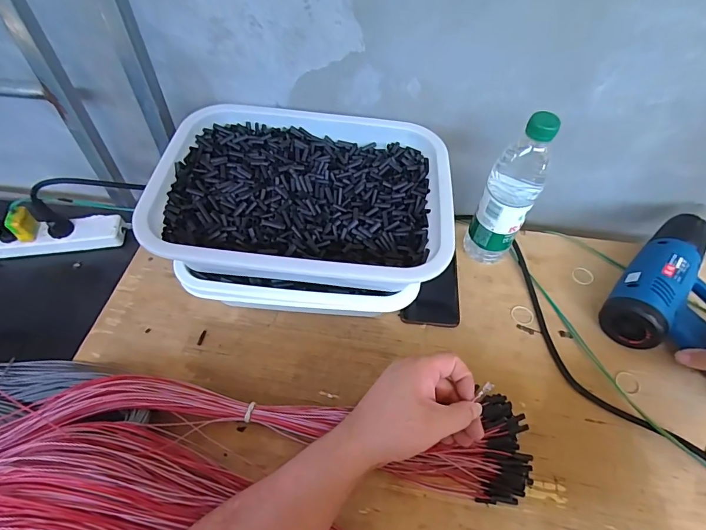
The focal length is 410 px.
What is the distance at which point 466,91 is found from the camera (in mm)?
547

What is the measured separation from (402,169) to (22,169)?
77.5cm

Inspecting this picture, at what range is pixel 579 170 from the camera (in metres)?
0.60

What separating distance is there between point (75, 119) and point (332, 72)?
372mm

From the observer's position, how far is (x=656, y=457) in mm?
445

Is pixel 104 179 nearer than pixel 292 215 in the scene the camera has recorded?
No

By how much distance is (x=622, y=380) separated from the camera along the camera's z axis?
49.4cm

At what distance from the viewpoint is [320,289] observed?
47.4cm

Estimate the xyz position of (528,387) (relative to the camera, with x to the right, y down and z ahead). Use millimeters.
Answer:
(209, 146, 489)

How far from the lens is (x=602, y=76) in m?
0.51

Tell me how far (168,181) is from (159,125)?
0.15 m

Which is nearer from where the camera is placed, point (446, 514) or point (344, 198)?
point (446, 514)

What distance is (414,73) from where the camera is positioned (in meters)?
0.54

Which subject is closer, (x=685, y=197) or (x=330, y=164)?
(x=330, y=164)

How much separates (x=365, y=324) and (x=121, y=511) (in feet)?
1.02

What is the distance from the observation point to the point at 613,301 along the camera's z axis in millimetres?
505

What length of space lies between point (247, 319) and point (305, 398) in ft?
0.42

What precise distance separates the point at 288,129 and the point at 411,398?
36.1 centimetres

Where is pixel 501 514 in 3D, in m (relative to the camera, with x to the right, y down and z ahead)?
(0.150, 0.252, 0.412)

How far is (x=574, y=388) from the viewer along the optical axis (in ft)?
1.61

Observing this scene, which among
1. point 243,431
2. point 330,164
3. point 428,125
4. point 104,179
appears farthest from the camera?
point 104,179

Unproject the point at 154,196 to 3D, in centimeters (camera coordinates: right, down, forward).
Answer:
(-20.8, -7.1, 42.7)

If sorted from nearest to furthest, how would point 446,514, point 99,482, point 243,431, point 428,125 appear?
point 99,482, point 446,514, point 243,431, point 428,125
